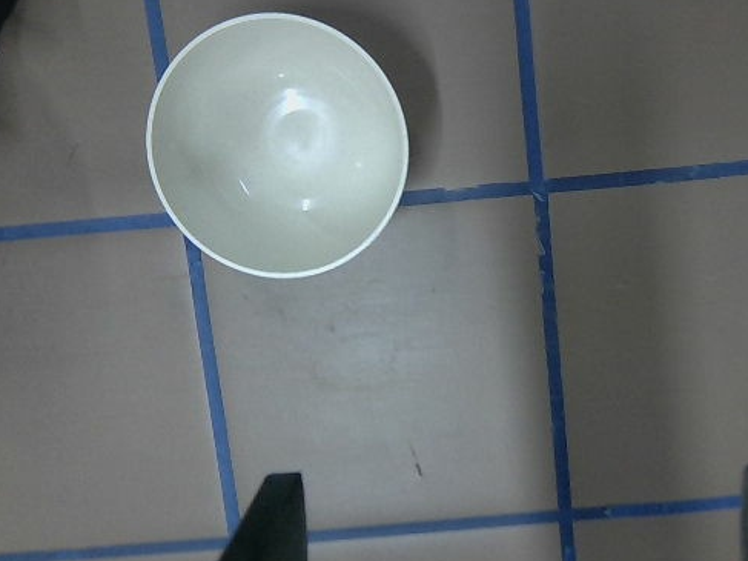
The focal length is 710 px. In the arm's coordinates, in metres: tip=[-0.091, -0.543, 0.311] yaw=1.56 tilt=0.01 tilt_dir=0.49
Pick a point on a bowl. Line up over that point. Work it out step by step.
Bowl: pixel (277, 134)
Spot straight below the gripper: (481, 252)
Error right in the picture ≈ -0.134 m
Error up in the picture ≈ 0.084 m
Picture right, in the arm's axes = (cos(yaw), sin(yaw)) = (cos(1.56), sin(1.56)) = (0.011, 1.000)
Picture up, in the arm's axes = (-sin(yaw), cos(yaw)) = (-1.000, 0.011)
Move = error right × picture right + error up × picture up = -0.134 × (0.011, 1.000) + 0.084 × (-1.000, 0.011) = (-0.085, -0.133) m
New position = tip + move = (-0.091, -0.543) + (-0.085, -0.133) = (-0.176, -0.676) m
Length of the move = √((-0.085)² + (-0.133)²) = 0.158 m
Lined up already (within 0.02 m)? 0.158 ≥ 0.02, so no
